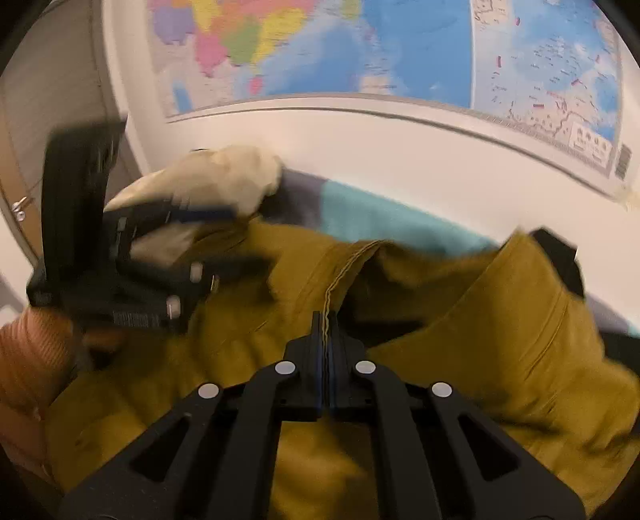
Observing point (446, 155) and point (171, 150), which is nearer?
point (446, 155)

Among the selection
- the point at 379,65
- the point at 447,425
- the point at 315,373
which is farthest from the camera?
the point at 379,65

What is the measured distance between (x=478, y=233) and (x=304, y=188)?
8.70 inches

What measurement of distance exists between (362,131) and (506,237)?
166 mm

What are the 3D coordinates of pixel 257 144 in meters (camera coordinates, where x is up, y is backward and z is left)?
(0.177, -0.336, 0.096)

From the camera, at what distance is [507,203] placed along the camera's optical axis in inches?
6.02

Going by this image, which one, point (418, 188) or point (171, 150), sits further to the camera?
point (171, 150)

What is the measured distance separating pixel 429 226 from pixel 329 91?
170 millimetres

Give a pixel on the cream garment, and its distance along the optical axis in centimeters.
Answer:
(224, 176), 30.3 centimeters

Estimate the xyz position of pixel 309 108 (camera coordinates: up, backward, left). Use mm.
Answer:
(169, -236, 13)

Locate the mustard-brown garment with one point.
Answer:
(520, 320)

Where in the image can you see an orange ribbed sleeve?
(32, 360)

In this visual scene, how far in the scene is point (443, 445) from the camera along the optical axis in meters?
0.044

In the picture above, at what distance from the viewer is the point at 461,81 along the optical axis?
0.123 meters

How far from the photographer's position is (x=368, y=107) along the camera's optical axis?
193 millimetres

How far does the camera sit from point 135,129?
0.792 m

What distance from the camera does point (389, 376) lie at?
0.222ft

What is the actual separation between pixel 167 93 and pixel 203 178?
0.418 m

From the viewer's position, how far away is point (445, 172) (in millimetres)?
181

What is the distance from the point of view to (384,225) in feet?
0.849
